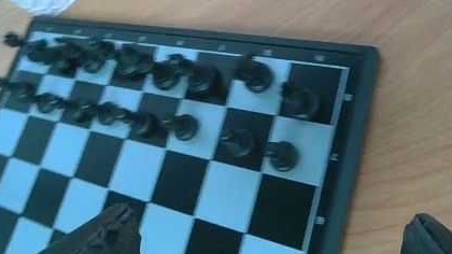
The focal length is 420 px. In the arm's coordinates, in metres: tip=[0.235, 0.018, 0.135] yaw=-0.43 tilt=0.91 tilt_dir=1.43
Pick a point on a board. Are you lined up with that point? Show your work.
Board: pixel (241, 234)
Going straight down, the gripper lands at: (367, 240)
Error right in the image: about -0.060 m
Error up in the image: about 0.003 m
Image right, in the arm's axes = (cos(yaw), sin(yaw)) = (cos(-0.43), sin(-0.43)) = (0.909, -0.417)
Image up, in the arm's axes = (-sin(yaw), cos(yaw)) = (0.417, 0.909)
Move = error right * image right + error up * image up = -0.060 * (0.909, -0.417) + 0.003 * (0.417, 0.909) = (-0.053, 0.028) m
Target = tip + move = (0.235, 0.018) + (-0.053, 0.028) = (0.182, 0.046) m
Distance to move = sqrt((-0.053)^2 + 0.028^2) = 0.060 m
Lined up (within 0.02 m)? 0.060 >= 0.02, so no
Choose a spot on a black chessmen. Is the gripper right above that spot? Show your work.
Black chessmen: pixel (282, 153)
Going straight down, the gripper lands at: (367, 240)
Error right in the image: about -0.034 m
Error up in the image: about 0.041 m
Image right, in the arm's axes = (cos(yaw), sin(yaw)) = (cos(-0.43), sin(-0.43)) = (0.909, -0.417)
Image up, in the arm's axes = (-sin(yaw), cos(yaw)) = (0.417, 0.909)
Move = error right * image right + error up * image up = -0.034 * (0.909, -0.417) + 0.041 * (0.417, 0.909) = (-0.014, 0.051) m
Target = tip + move = (0.235, 0.018) + (-0.014, 0.051) = (0.221, 0.069) m
Distance to move = sqrt((-0.014)^2 + 0.051^2) = 0.053 m
Lined up (within 0.02 m)? 0.053 >= 0.02, so no
